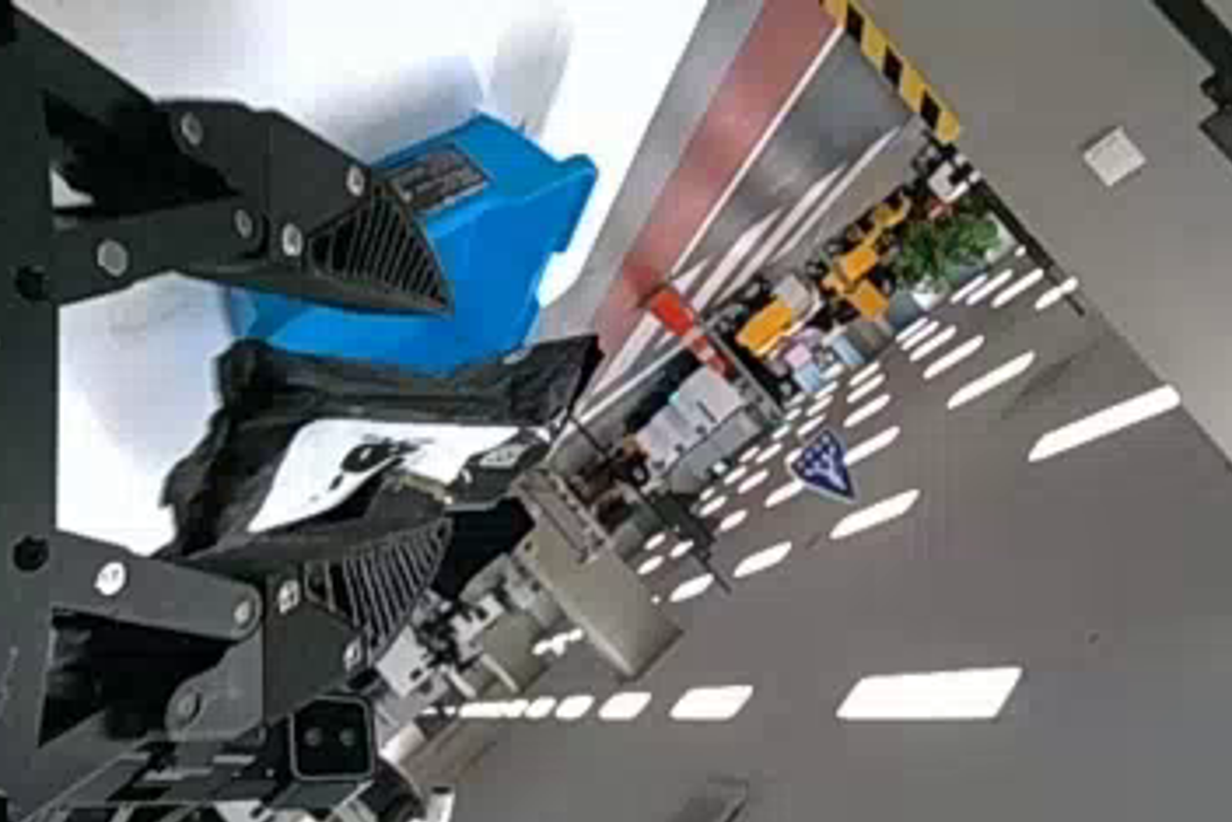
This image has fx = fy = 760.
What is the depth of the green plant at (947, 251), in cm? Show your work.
True span ≈ 85.9 cm
Endpoints: (940, 220), (954, 282)
Span in pixels = sqrt((954 - 940)^2 + (282 - 220)^2) = 64 px
Distance from the camera = focal length * true span / span in pixels = 760 * 85.9 / 64 = 1020.1 cm
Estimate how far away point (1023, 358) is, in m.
6.903
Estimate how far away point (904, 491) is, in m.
5.939
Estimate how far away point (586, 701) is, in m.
6.375
